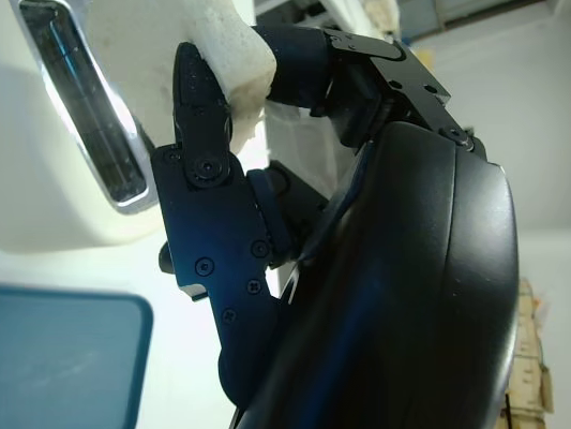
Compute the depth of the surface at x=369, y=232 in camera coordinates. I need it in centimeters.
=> 6.3 centimeters
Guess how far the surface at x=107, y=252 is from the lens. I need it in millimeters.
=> 371 millimeters
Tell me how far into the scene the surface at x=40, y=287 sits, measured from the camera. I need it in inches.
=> 12.3 inches
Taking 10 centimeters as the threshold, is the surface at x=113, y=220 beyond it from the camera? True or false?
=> True
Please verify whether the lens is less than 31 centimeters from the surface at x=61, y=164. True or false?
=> True
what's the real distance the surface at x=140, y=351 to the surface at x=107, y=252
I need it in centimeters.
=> 12.6 centimeters
